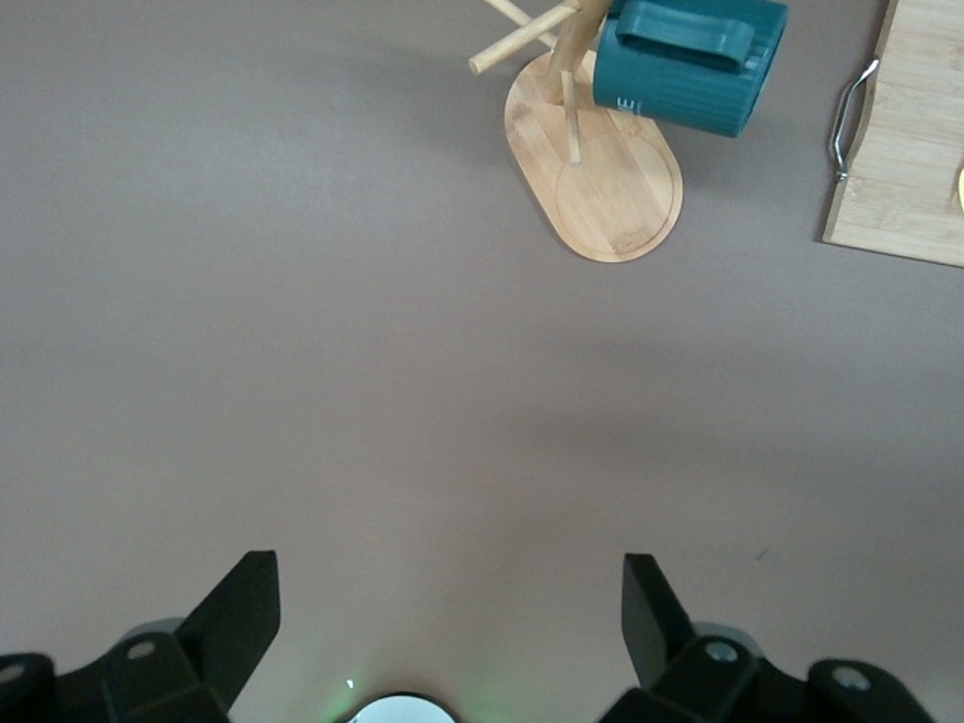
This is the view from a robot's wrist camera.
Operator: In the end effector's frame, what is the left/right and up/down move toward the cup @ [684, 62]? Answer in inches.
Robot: Right by 4.9 inches / up by 8.8 inches
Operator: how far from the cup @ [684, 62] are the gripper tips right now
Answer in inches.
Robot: Approx. 12.5 inches
